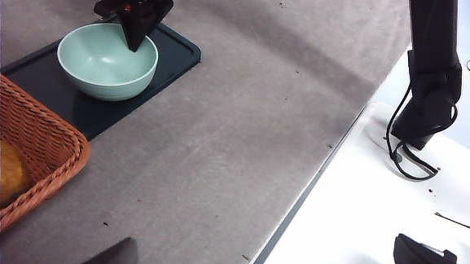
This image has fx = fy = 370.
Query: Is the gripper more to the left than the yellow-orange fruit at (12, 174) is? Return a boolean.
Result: false
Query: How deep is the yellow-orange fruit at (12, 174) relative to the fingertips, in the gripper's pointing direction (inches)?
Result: around 9.0 inches
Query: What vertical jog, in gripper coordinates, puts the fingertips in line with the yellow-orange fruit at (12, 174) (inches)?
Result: 2.9 inches down
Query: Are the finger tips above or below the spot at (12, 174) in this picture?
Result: below
